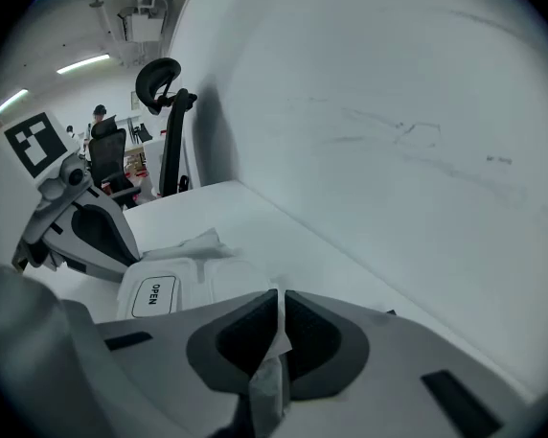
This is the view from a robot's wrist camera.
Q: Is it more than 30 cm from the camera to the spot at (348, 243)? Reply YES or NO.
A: NO
